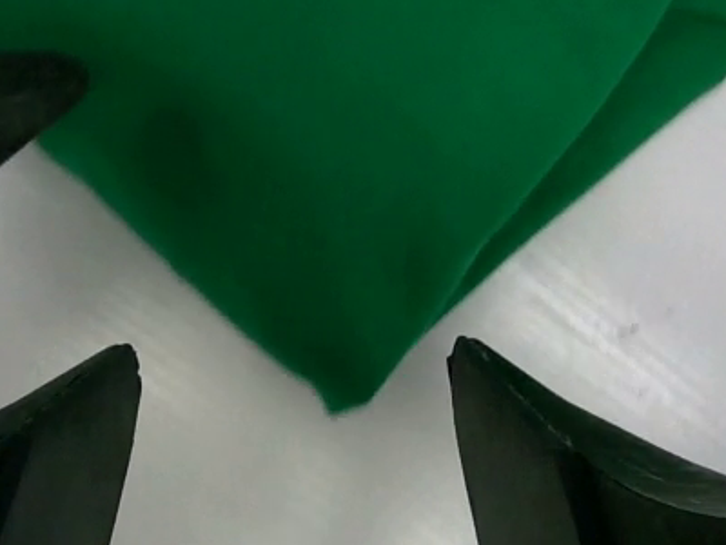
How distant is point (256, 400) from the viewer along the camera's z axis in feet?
0.756

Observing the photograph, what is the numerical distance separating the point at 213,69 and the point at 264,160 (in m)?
0.025

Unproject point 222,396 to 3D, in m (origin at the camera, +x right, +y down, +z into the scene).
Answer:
(-0.046, 0.040, 0.231)

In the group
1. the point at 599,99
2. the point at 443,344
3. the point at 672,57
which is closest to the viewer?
the point at 599,99

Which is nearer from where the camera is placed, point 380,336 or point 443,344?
point 380,336

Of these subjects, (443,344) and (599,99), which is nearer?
(599,99)

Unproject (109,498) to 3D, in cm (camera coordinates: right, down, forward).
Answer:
(-4.5, 4.0, 12.6)

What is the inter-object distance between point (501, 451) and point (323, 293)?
0.073m

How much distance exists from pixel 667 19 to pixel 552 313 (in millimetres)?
88

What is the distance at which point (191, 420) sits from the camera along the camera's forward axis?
0.232 m

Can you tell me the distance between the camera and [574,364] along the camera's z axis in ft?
0.731

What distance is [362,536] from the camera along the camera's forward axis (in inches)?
9.16

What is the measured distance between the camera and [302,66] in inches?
6.61

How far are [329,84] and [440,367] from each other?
0.099 m

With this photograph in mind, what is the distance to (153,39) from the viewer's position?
0.169m

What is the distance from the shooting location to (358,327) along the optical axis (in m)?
0.175

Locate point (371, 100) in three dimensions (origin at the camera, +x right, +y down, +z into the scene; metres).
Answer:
(0.002, -0.040, 0.168)

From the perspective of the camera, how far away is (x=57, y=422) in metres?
0.101

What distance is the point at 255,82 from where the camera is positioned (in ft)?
0.552

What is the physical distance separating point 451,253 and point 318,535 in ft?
0.378

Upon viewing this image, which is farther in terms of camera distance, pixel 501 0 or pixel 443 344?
pixel 443 344

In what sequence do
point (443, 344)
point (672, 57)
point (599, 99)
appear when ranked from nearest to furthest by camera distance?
1. point (599, 99)
2. point (672, 57)
3. point (443, 344)

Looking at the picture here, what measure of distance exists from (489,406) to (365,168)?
0.231 feet
